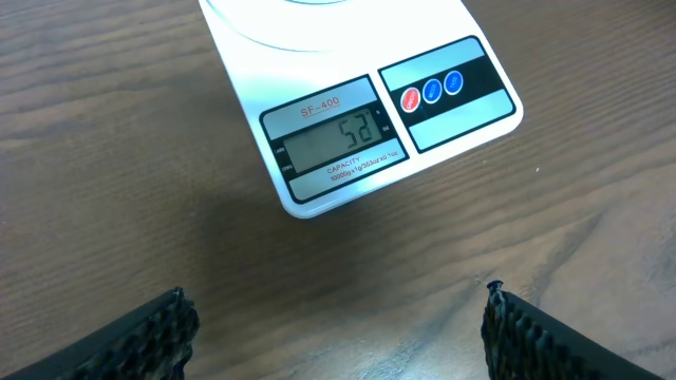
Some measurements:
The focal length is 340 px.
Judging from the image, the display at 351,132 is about 0.051 metres long.
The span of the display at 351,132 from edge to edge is 0.020 metres.
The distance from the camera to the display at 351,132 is 0.191 metres.
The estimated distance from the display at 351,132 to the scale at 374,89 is 0.030 metres.
